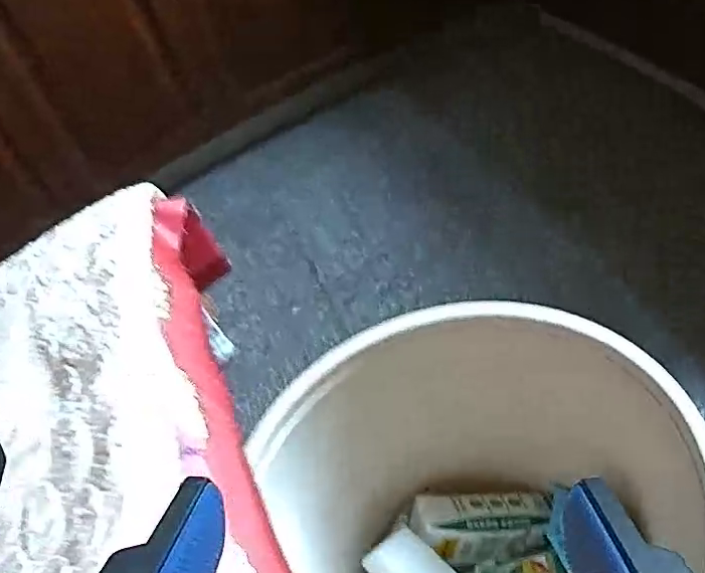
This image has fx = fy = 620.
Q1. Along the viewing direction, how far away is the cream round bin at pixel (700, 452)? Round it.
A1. It's about 11 inches away.

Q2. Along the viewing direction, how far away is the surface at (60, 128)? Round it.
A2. It's about 49 inches away.

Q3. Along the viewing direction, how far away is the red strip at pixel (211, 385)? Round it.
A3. It's about 13 inches away.

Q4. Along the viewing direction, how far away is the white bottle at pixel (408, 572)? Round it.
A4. It's about 16 inches away.

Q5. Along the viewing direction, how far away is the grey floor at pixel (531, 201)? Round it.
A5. It's about 43 inches away.

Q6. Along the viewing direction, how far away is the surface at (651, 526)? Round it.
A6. It's about 13 inches away.

